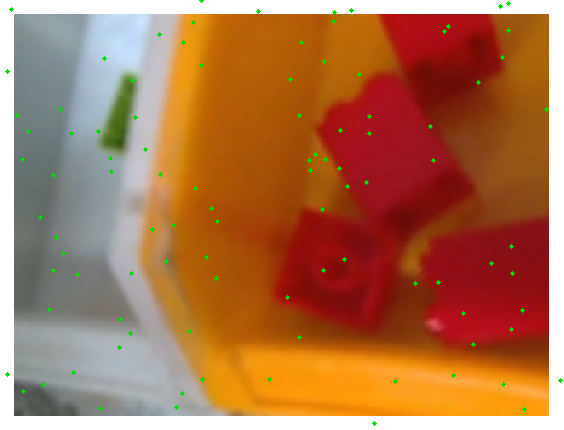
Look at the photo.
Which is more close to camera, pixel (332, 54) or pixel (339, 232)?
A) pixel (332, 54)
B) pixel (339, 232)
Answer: B) pixel (339, 232)
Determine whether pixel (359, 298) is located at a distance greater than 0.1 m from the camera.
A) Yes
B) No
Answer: A) Yes
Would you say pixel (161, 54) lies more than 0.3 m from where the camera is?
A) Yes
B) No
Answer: B) No
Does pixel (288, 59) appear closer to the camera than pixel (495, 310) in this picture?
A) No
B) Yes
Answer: A) No
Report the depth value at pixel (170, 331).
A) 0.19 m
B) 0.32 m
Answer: A) 0.19 m
